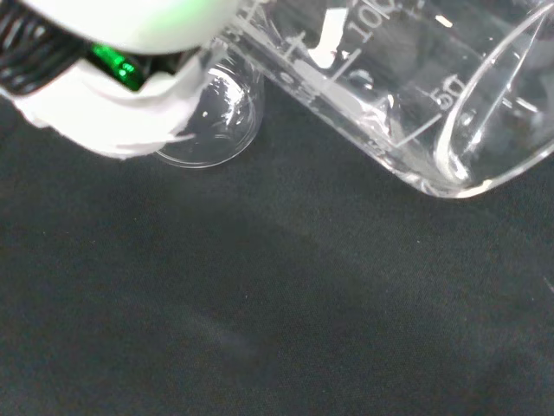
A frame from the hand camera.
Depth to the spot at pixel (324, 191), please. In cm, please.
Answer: about 24 cm
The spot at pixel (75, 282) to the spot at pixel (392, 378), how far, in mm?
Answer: about 133 mm
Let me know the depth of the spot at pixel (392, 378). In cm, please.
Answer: about 21 cm
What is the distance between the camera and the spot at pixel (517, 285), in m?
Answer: about 0.22 m
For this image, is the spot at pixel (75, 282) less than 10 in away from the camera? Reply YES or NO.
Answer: YES
